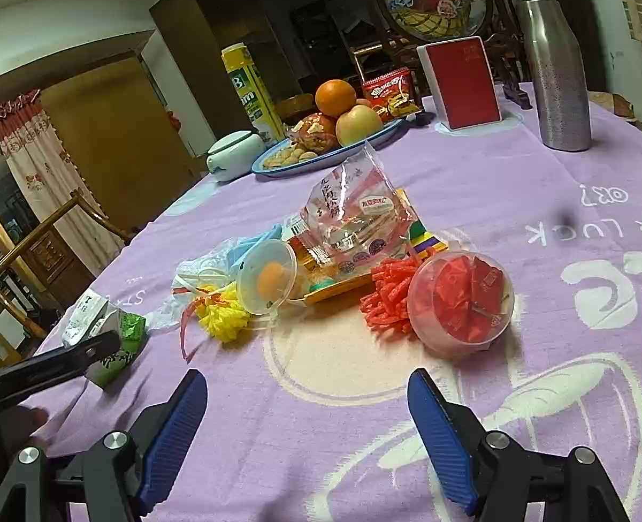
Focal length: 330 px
Q1. Tell me the distance from the viewpoint to the red box near (465, 85). I need it in mm. A rough figure will do. Return JSON.
A1. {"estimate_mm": 418}

Q2. depth of the red-filled plastic cup near (463, 299)
I need it in mm. A rough figure will do. Return JSON.
A2. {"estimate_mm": 141}

Q3. Estimate depth: the yellow tassel near (227, 318). I need it in mm. A rough figure will do. Return JSON.
A3. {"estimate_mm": 227}

Q4. how far away is the fruit plate near (334, 152) from the camera in this shot
I need it in mm. A rough figure will do. Return JSON.
A4. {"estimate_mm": 487}

